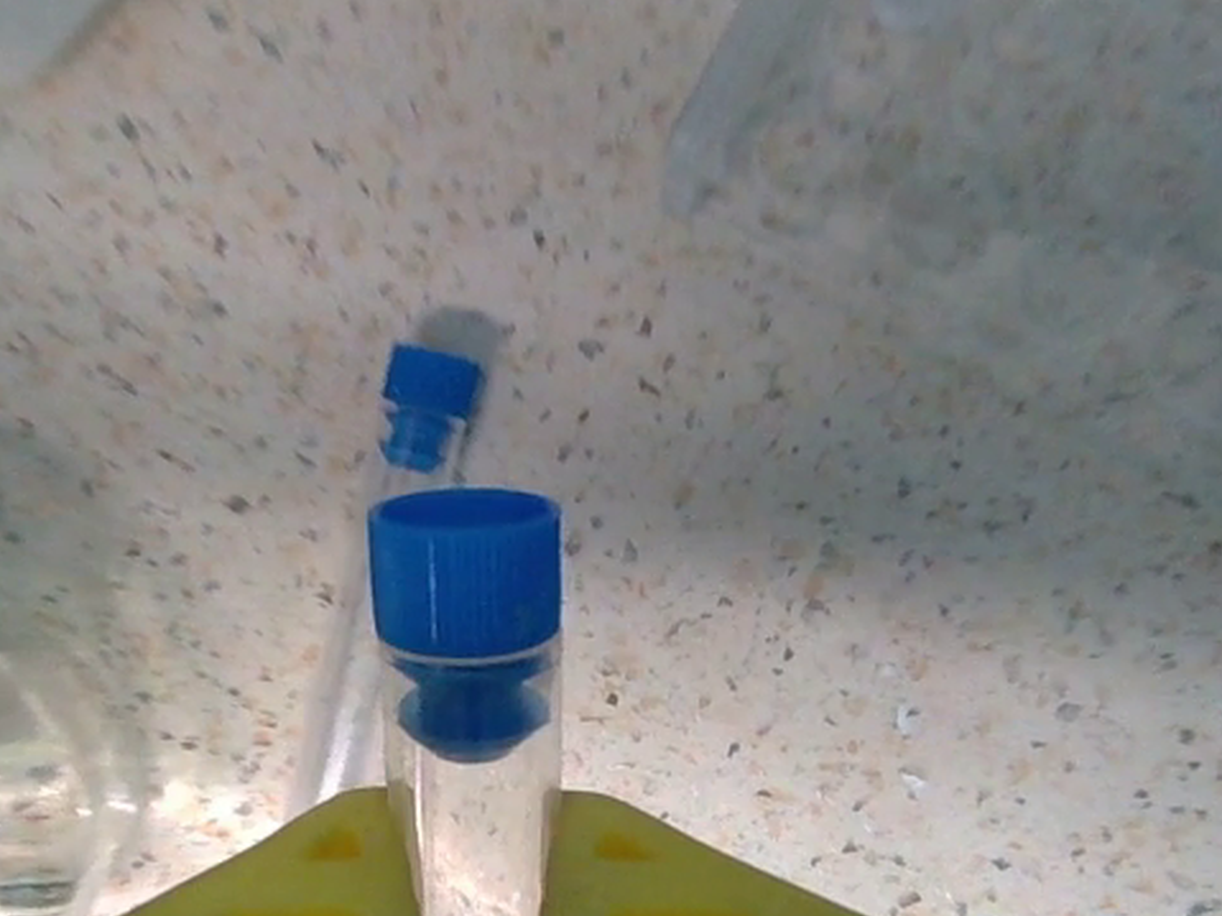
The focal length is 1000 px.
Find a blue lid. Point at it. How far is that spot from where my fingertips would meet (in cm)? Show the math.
Where the fingertips would meet: pixel (485, 856), depth: about 9.3 cm
Blue lid: pixel (463, 557), depth: about 7.4 cm
Ahead = object depth - fingertip depth = 7.4 - 9.3 = -1.9 cm
Right of the fingertips: about -0.2 cm
Down from the fingertips: about -2.9 cm
Total distance = sqrt(ahead^2 + right^2 + down^2) = sqrt((-1.9)^2 + (-0.2)^2 + (-2.9)^2) = 3.5 cm
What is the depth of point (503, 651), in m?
0.076
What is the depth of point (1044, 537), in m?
0.161
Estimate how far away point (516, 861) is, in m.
0.080
